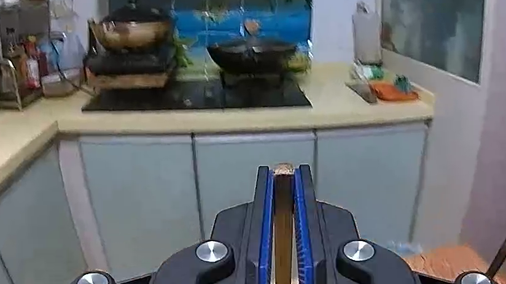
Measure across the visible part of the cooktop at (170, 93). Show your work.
Real size ≈ 73.5 cm
Opposite edges: (97, 95), (302, 92)
Size in pixels = √((302 − 97)² + (95 − 92)²) = 205 px
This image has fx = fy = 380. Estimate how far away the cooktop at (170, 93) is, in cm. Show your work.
Depth = focal length × real size ÷ size in pixels = 380 × 73.5 ÷ 205 = 136.2 cm
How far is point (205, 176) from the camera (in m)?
1.12
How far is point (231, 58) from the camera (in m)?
1.22
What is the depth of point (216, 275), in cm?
7.3
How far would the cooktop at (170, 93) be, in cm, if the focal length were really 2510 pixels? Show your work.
Depth = focal length × real size ÷ size in pixels = 2510 × 73.5 ÷ 205 = 899.9 cm
